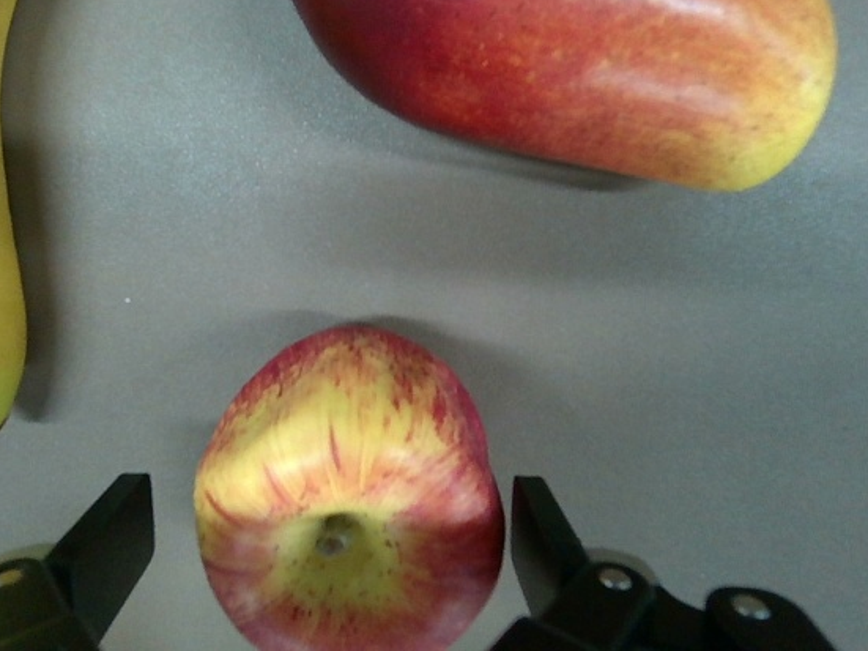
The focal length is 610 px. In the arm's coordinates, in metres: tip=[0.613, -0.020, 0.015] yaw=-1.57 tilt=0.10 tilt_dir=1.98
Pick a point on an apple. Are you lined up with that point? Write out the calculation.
Apple: at (345, 491)
Going straight down, the gripper lands at: (332, 510)
Error right in the picture ≈ 0.010 m
Error up in the picture ≈ 0.027 m
Picture right, in the arm's axes = (cos(yaw), sin(yaw)) = (cos(-1.57), sin(-1.57)) = (0.001, -1.000)
Picture up, in the arm's axes = (-sin(yaw), cos(yaw)) = (1.000, 0.001)
Move = error right * picture right + error up * picture up = 0.010 * (0.001, -1.000) + 0.027 * (1.000, 0.001) = (0.027, -0.010) m
New position = tip + move = (0.613, -0.020) + (0.027, -0.010) = (0.640, -0.030) m
Length of the move = sqrt(0.027^2 + (-0.010)^2) = 0.029 m
Lined up (within 0.02 m)? 0.029 >= 0.02, so no
